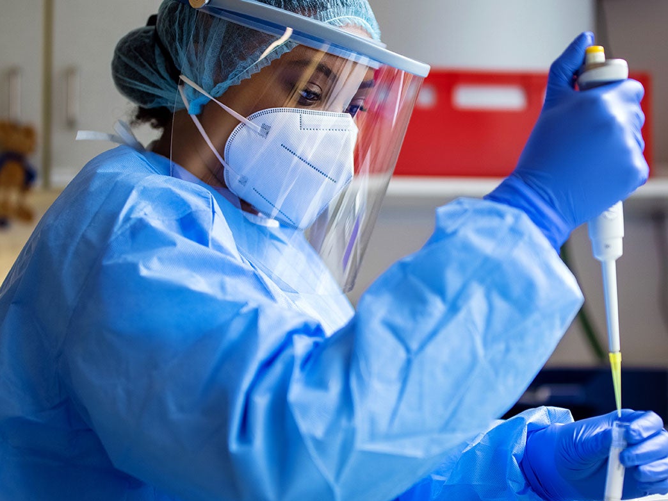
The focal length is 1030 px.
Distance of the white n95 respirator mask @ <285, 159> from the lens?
Estimated at 85.1 cm.
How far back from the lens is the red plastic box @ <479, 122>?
That's 143.0 cm.
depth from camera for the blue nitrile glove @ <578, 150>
Approximately 73.7 cm.
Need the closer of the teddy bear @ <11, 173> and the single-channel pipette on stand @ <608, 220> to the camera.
The single-channel pipette on stand, it seems.
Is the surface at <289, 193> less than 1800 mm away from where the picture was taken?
yes
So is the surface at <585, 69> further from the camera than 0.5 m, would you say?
yes
